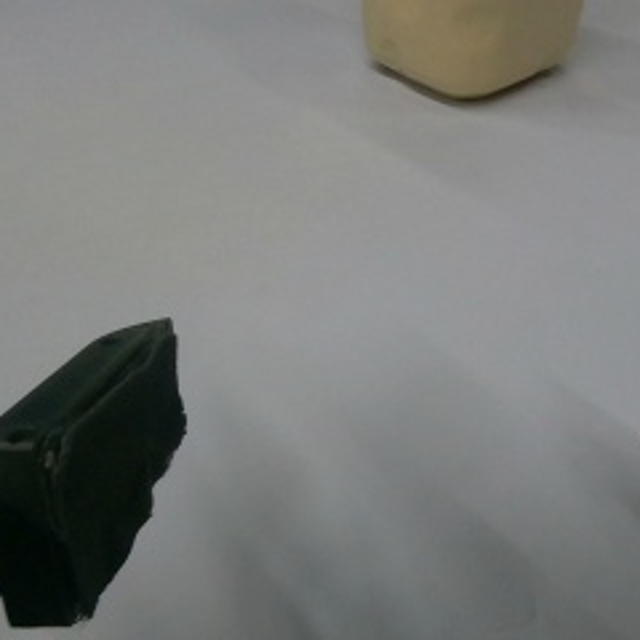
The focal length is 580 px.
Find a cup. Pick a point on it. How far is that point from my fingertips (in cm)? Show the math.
Where the fingertips would meet: at (405, 353), depth ≈ 11.2 cm
Cup: at (470, 41), depth ≈ 23.7 cm
Ahead = object depth - fingertip depth = 23.7 - 11.2 = 12.5 cm
Right of the fingertips ≈ 3.7 cm
Down from the fingertips ≈ -12.1 cm
Distance = √(ahead² + right² + down²) = √(12.5² + 3.7² + (-12.1)²) = 17.8 cm
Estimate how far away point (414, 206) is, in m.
0.210
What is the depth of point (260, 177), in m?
0.226
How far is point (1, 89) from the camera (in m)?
0.290
